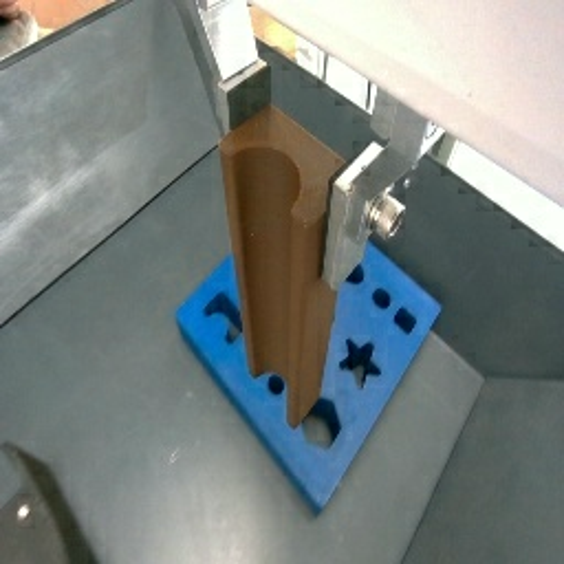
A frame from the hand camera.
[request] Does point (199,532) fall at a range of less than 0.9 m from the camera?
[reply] Yes
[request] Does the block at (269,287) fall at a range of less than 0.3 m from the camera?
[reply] Yes
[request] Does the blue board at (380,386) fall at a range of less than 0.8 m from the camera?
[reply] Yes
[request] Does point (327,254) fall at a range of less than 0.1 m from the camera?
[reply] No
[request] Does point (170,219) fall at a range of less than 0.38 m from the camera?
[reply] No
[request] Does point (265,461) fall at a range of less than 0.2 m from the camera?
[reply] No
